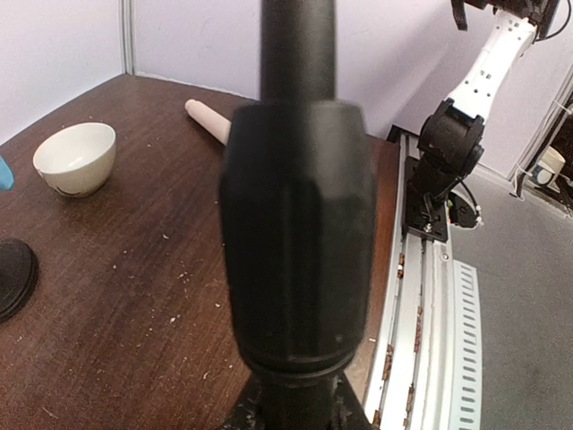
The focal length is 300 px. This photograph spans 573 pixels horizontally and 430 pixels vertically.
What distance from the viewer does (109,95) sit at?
54.2 centimetres

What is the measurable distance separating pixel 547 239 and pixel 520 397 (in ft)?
1.168

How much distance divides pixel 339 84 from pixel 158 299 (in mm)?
531

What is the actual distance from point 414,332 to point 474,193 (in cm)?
33.7

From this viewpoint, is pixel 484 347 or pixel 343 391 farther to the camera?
pixel 484 347

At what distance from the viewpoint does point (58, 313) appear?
0.735 ft

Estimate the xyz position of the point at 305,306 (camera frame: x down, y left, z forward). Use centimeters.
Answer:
(1.3, -0.2, 4.6)

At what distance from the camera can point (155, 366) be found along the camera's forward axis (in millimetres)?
219

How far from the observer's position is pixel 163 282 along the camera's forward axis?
27.6 cm

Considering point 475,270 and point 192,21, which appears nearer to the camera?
point 475,270

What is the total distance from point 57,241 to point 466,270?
1.679ft

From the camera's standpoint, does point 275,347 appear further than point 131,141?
No

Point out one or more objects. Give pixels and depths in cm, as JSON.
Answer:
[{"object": "little cream-white bowl", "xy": [76, 158], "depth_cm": 34.5}]

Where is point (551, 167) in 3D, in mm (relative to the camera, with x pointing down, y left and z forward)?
(-139, -638, 552)

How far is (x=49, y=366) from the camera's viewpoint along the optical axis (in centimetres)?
18.8

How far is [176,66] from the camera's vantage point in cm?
65.8

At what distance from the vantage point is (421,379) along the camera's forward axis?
24.6 cm

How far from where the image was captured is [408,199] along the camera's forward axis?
16.56 inches
